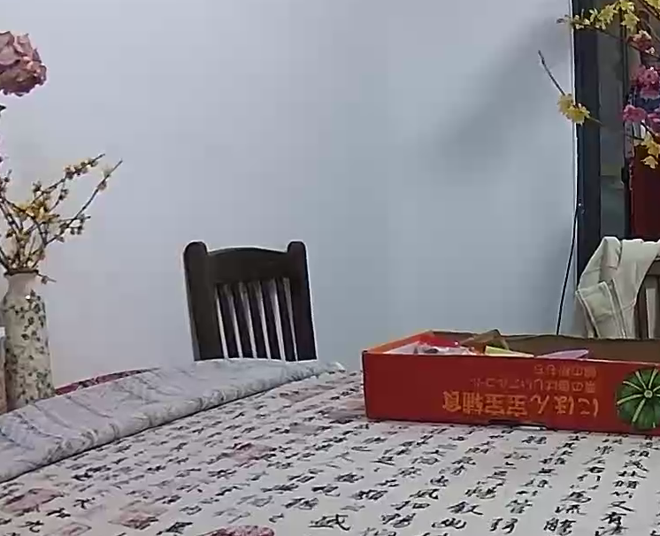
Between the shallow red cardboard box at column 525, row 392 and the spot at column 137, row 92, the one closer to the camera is the shallow red cardboard box at column 525, row 392.
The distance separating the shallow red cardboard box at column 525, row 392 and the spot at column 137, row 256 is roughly 833 millimeters.
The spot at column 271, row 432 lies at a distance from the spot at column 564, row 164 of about 1783 millimeters.
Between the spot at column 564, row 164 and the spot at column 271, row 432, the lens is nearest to the spot at column 271, row 432.
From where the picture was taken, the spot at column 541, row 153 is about 2155 millimeters away.
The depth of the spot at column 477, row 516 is 381 millimeters.
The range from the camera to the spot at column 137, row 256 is 1207 millimeters.
